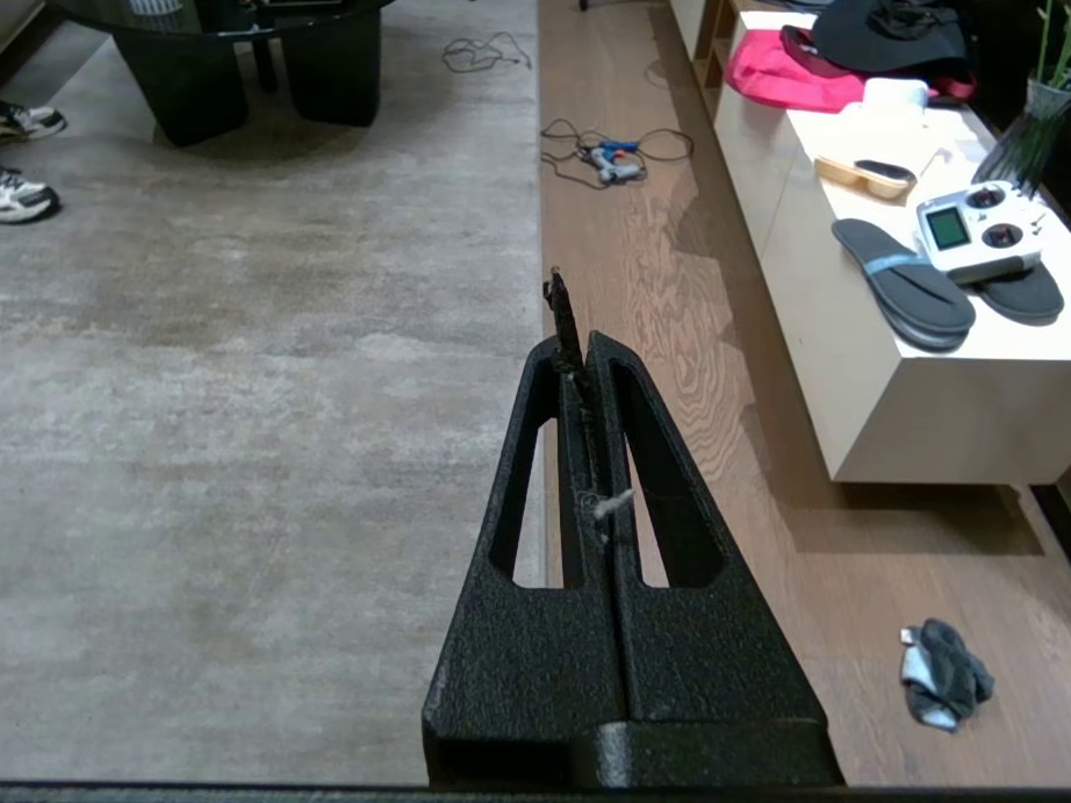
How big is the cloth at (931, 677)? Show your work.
True span ≈ 11.3 cm
Endpoints: (906, 697), (968, 650)
Apparent span = √((968 - 906)² + (697 - 650)²) = 78 px
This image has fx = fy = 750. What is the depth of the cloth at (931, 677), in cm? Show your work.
Distance from the camera = focal length × true span / apparent span = 750 × 11.3 / 78 = 108.7 cm
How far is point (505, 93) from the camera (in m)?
2.270
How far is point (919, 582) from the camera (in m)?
1.236
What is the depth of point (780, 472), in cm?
138.1
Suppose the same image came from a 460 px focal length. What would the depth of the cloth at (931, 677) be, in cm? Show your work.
Distance from the camera = focal length × true span / apparent span = 460 × 11.3 / 78 = 66.6 cm
